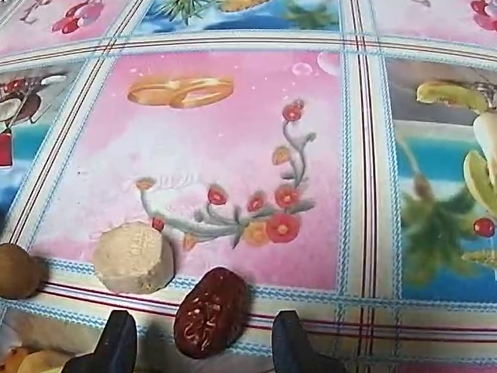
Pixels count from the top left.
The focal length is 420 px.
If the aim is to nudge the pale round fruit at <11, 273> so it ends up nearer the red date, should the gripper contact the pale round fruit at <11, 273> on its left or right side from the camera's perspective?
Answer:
left
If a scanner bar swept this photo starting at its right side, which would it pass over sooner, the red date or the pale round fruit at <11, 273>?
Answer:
the red date
